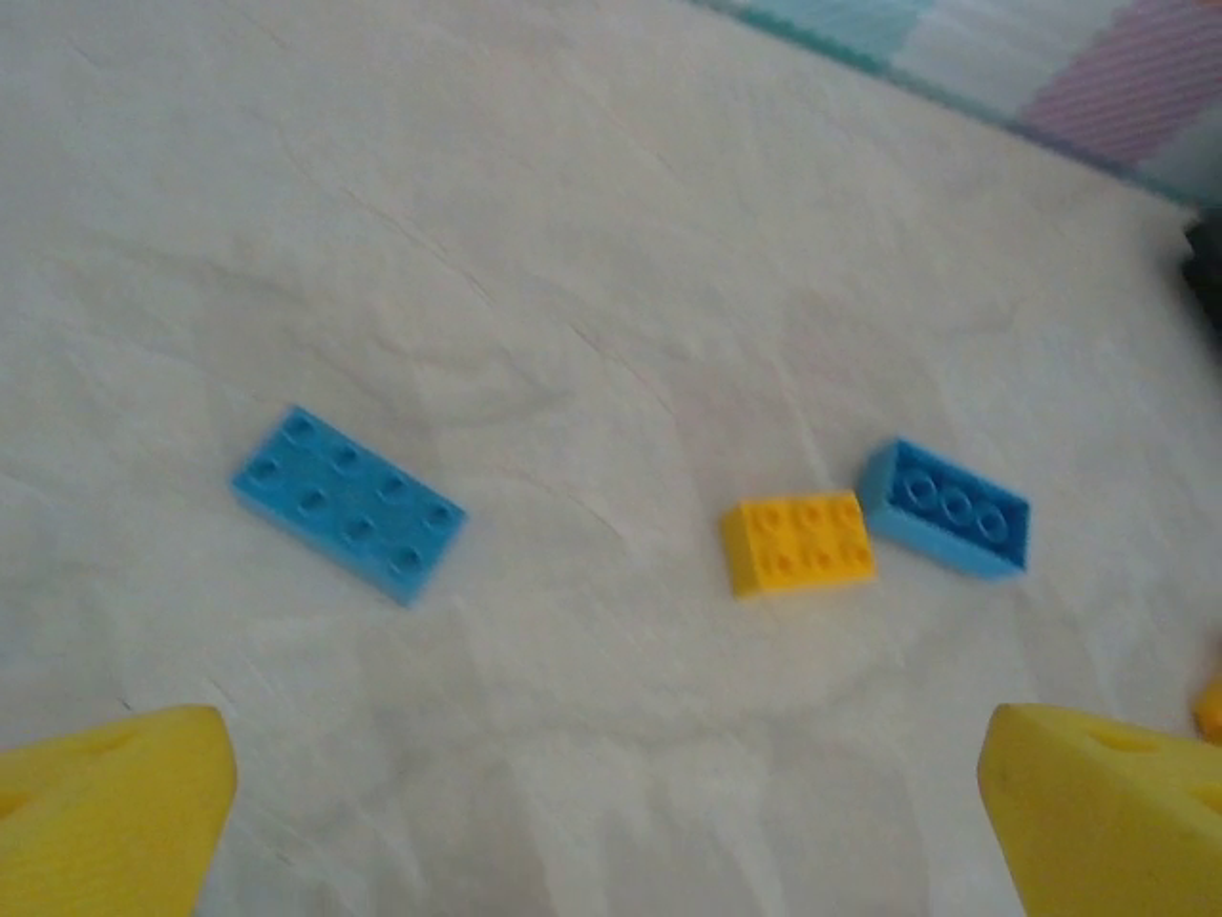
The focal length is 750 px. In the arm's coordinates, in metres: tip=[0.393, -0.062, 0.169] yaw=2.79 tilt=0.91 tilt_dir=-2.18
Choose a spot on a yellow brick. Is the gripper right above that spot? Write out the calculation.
Yellow brick: at (800, 541)
Going straight down, the gripper lands at: (449, 772)
Error right in the picture ≈ 0.113 m
Error up in the picture ≈ 0.075 m
Picture right, in the arm's axes = (cos(yaw), sin(yaw)) = (cos(2.79), sin(2.79)) = (-0.939, 0.344)
Picture up, in the arm's axes = (-sin(yaw), cos(yaw)) = (-0.344, -0.939)
Move = error right × picture right + error up × picture up = 0.113 × (-0.939, 0.344) + 0.075 × (-0.344, -0.939) = (-0.132, -0.032) m
New position = tip + move = (0.393, -0.062) + (-0.132, -0.032) = (0.261, -0.094) m
Length of the move = √((-0.132)² + (-0.032)²) = 0.136 m
Lined up (within 0.02 m)? 0.136 ≥ 0.02, so no
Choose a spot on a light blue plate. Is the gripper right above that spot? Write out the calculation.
Light blue plate: at (350, 503)
Going straight down, the gripper lands at: (449, 772)
Error right in the picture ≈ -0.038 m
Error up in the picture ≈ 0.074 m
Picture right, in the arm's axes = (cos(yaw), sin(yaw)) = (cos(2.79), sin(2.79)) = (-0.939, 0.344)
Picture up, in the arm's axes = (-sin(yaw), cos(yaw)) = (-0.344, -0.939)
Move = error right × picture right + error up × picture up = -0.038 × (-0.939, 0.344) + 0.074 × (-0.344, -0.939) = (0.010, -0.083) m
New position = tip + move = (0.393, -0.062) + (0.010, -0.083) = (0.403, -0.145) m
Length of the move = √(0.010² + (-0.083)²) = 0.084 m
Lined up (within 0.02 m)? 0.084 ≥ 0.02, so no
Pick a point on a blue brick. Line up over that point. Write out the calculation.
Blue brick: at (944, 507)
Going straight down, the gripper lands at: (449, 772)
Error right in the picture ≈ 0.175 m
Error up in the picture ≈ 0.093 m
Picture right, in the arm's axes = (cos(yaw), sin(yaw)) = (cos(2.79), sin(2.79)) = (-0.939, 0.344)
Picture up, in the arm's axes = (-sin(yaw), cos(yaw)) = (-0.344, -0.939)
Move = error right × picture right + error up × picture up = 0.175 × (-0.939, 0.344) + 0.093 × (-0.344, -0.939) = (-0.196, -0.027) m
New position = tip + move = (0.393, -0.062) + (-0.196, -0.027) = (0.197, -0.089) m
Length of the move = √((-0.196)² + (-0.027)²) = 0.198 m
Lined up to begin with (within 0.02 m)? 0.198 ≥ 0.02, so no
